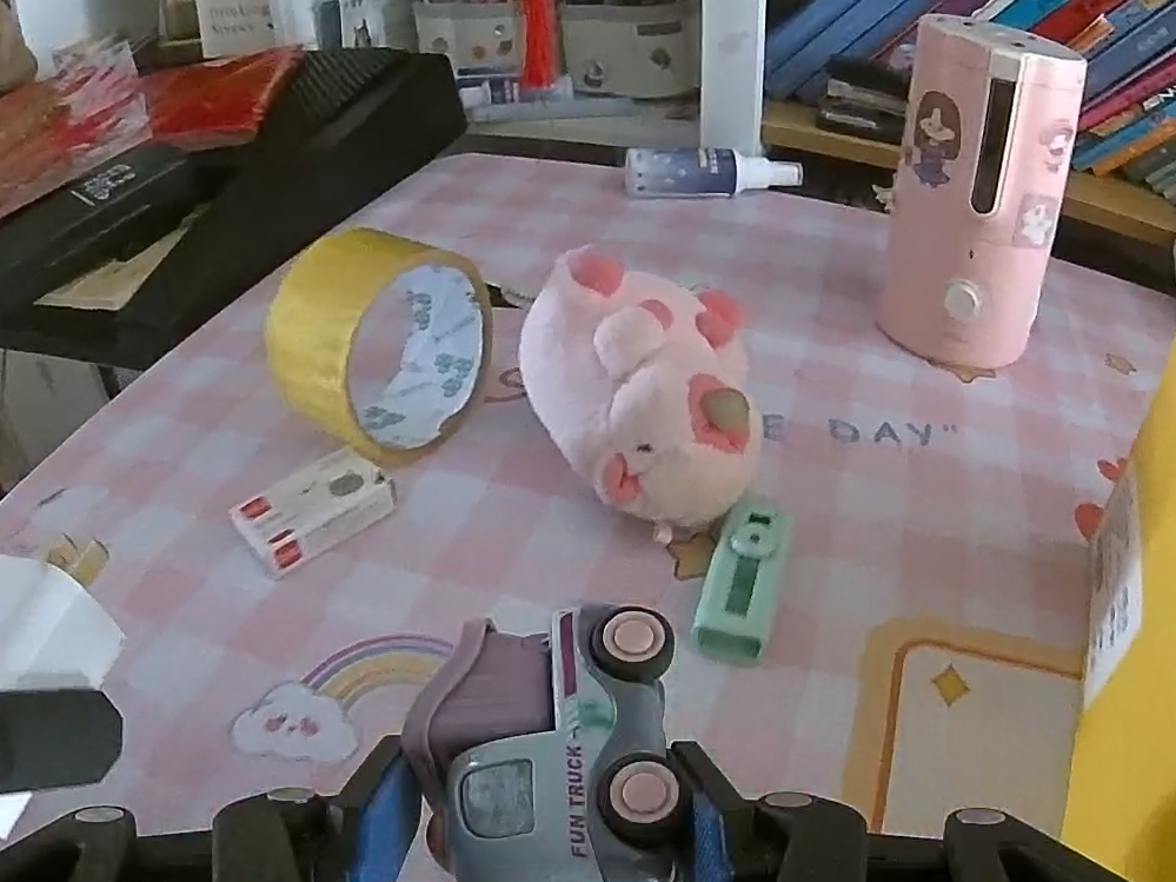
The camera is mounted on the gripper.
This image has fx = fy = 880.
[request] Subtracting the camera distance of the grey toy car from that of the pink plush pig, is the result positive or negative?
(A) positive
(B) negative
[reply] (A) positive
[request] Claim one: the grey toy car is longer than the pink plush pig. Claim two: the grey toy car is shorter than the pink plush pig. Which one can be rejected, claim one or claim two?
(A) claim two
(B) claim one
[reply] (B) claim one
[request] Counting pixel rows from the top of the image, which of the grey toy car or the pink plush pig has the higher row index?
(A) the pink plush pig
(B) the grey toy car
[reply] (B) the grey toy car
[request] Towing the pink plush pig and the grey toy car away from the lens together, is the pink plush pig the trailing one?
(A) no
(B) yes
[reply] (A) no
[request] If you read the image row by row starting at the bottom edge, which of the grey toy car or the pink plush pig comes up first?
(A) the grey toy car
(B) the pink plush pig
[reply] (A) the grey toy car
